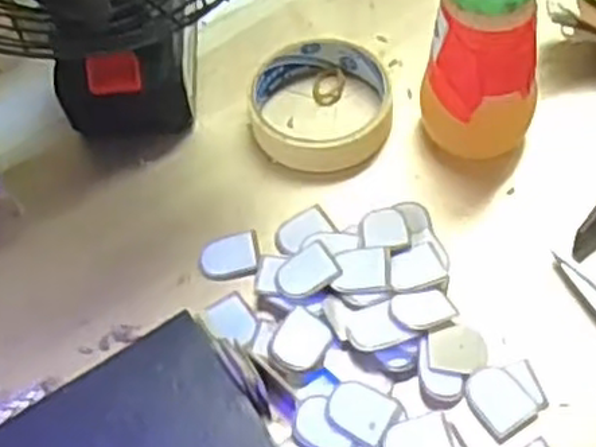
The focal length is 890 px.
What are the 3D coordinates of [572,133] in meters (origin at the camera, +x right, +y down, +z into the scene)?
(0.162, -0.053, 0.519)

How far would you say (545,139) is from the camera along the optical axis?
519 mm

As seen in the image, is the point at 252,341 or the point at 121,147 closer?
the point at 252,341

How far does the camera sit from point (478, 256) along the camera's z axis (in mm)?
483

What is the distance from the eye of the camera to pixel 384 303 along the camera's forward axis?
0.45 meters

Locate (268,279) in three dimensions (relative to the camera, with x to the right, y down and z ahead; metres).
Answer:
(-0.016, 0.029, 0.473)

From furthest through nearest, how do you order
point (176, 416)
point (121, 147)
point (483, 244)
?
point (121, 147)
point (483, 244)
point (176, 416)

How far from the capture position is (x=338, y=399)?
0.44 metres

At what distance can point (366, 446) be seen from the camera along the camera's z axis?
0.43m

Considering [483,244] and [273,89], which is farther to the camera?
[273,89]

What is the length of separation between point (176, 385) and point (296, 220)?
0.12m

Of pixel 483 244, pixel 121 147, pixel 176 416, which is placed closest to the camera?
pixel 176 416

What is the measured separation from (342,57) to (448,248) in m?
0.14

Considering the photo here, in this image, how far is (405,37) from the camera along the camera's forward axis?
572 mm

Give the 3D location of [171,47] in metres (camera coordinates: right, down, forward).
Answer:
(-0.072, -0.101, 0.511)

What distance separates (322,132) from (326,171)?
30 millimetres

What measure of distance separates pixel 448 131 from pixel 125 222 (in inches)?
7.55

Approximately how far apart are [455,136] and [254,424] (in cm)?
19.5

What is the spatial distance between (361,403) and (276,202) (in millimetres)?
134

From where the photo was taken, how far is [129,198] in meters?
0.53

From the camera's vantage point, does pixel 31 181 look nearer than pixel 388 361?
No

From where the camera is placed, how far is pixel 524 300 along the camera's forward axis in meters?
0.47

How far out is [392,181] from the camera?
0.52 m
